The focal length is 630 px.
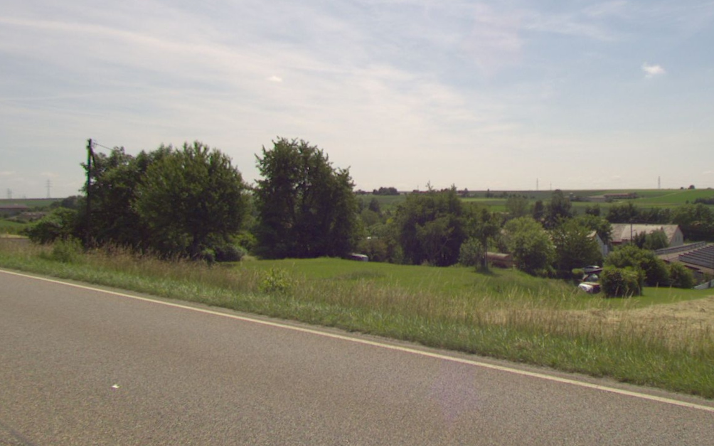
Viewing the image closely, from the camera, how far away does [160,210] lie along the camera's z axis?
44580 mm

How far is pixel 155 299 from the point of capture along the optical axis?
11.8 m

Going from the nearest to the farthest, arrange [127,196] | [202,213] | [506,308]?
[506,308]
[202,213]
[127,196]

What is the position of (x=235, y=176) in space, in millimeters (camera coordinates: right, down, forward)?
(-8558, -3246, 45029)

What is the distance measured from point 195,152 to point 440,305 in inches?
1002

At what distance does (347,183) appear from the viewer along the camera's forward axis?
2811 inches

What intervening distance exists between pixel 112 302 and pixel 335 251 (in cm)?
5948

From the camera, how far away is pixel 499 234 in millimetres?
38402

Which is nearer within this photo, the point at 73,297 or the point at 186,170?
the point at 73,297

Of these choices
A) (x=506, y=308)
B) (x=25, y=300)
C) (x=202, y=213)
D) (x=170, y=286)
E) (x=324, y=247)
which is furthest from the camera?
(x=324, y=247)

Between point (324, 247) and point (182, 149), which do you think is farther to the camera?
point (324, 247)

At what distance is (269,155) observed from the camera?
73718 mm

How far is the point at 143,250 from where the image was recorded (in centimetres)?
5397

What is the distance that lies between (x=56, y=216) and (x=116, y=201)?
6.33 m

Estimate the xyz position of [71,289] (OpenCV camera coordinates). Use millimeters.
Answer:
(-6006, 1354, 13812)

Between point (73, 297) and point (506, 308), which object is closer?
point (73, 297)

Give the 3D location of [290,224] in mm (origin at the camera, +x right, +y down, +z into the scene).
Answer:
(-8087, 198, 77803)

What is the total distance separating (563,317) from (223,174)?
2496cm

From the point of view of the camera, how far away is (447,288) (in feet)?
105

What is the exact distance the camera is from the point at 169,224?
4339 cm

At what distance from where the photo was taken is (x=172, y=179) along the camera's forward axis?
139ft

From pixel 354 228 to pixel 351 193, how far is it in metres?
4.51

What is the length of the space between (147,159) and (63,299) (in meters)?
44.9
